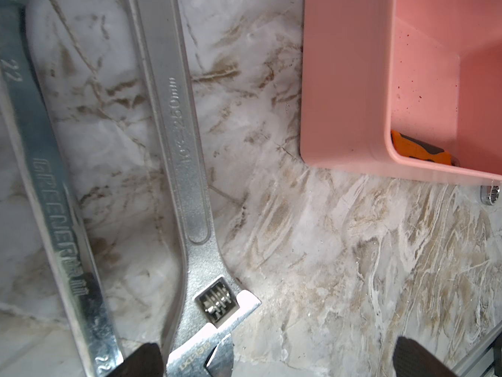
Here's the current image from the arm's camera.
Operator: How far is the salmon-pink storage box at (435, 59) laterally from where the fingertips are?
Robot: right 162 mm
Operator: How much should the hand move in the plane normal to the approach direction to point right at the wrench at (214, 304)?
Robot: left 39 mm, then down 27 mm
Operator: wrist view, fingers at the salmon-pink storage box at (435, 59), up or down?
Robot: up
